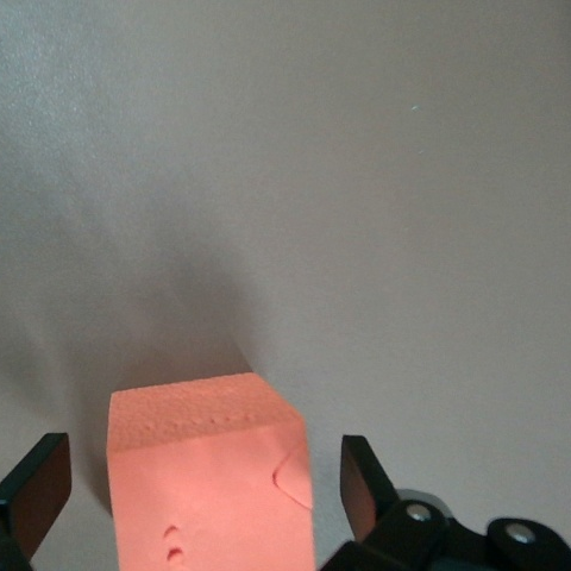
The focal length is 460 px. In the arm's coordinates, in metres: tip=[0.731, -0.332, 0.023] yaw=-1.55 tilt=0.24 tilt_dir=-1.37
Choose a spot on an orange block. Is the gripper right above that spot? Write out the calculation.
Orange block: pixel (211, 488)
Going straight down, the gripper lands at: (205, 464)
Error right in the image ≈ -0.003 m
Error up in the image ≈ 0.005 m, after correcting for the viewing angle (in raw pixels, the point is below the landing spot)
Image right, in the arm's axes = (cos(yaw), sin(yaw)) = (cos(-1.55), sin(-1.55)) = (0.021, -1.000)
Image up, in the arm's axes = (-sin(yaw), cos(yaw)) = (1.000, 0.021)
Move = error right · image right + error up · image up = -0.003 · (0.021, -1.000) + 0.005 · (1.000, 0.021) = (0.005, 0.003) m
Target = tip + move = (0.731, -0.332) + (0.005, 0.003) = (0.736, -0.329) m
Length of the move = √(0.005² + 0.003²) = 0.006 m
Lined up (within 0.02 m)? 0.006 < 0.02, so yes
